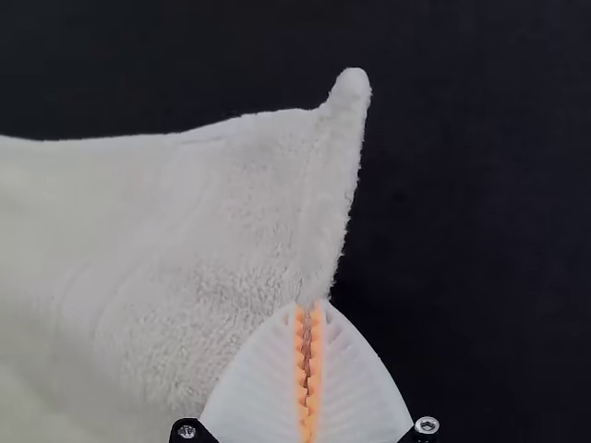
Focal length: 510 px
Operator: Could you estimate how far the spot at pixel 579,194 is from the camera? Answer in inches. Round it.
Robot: Roughly 8 inches.
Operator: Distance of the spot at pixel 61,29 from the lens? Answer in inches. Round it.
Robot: The spot at pixel 61,29 sits about 15 inches away.
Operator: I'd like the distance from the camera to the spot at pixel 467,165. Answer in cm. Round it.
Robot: Depth: 21 centimeters.
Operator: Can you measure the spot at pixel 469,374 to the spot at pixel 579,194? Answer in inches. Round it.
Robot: Approximately 4 inches.
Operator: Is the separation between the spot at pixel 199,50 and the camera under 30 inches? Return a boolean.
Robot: True
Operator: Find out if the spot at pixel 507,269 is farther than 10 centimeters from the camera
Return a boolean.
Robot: True
